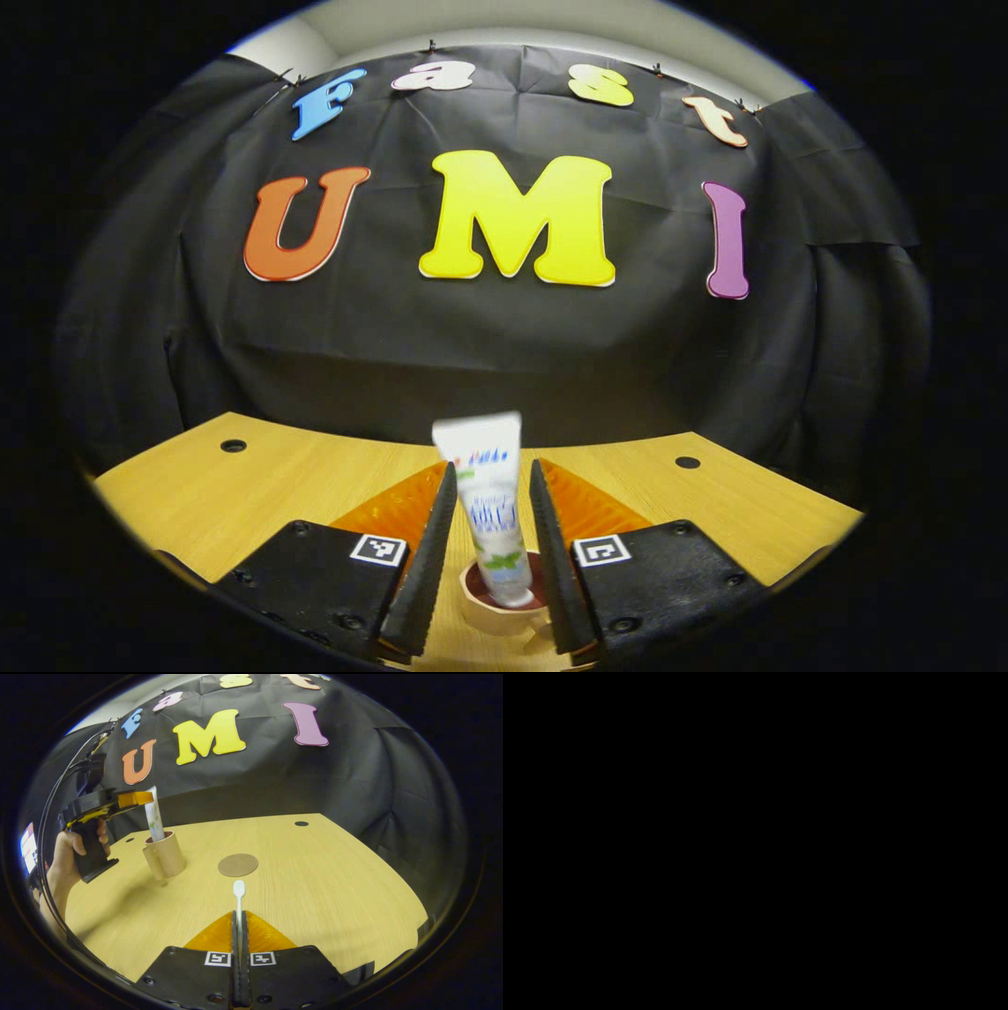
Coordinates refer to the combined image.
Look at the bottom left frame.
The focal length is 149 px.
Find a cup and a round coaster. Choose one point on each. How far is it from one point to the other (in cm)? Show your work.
Cup: at (164, 854), depth: about 25.8 cm
Round coaster: at (237, 865), depth: about 30.2 cm
Gap in the image plane: about 14.2 cm
Depth gap = 30.2 - 25.8 = 4.4 cm
Total distance = sqrt(gap in the image plane^2 + depth gap^2) = sqrt(14.2^2 + 4.4^2) = 14.9 cm
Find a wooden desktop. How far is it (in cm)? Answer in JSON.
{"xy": [268, 893], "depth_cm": 21.6}
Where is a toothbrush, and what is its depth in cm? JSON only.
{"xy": [238, 894], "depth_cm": 13.9}
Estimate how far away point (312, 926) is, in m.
0.142
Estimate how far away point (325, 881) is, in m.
0.215
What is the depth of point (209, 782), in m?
0.586
